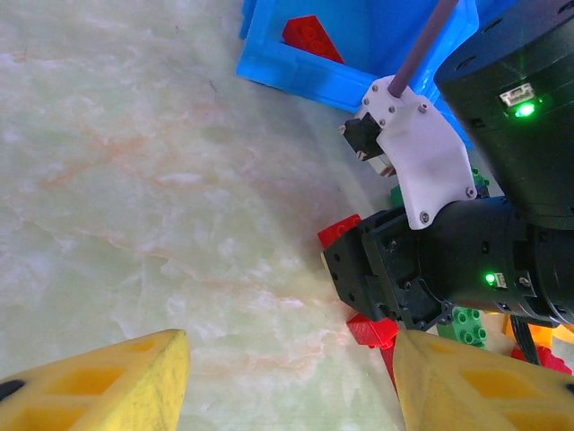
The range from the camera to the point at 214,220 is 0.259 m.
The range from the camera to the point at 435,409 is 0.069 m.
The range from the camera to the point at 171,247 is 0.242 m.
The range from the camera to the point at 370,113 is 0.189 m.
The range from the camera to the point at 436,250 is 0.176 m.
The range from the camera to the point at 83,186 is 0.234 m.
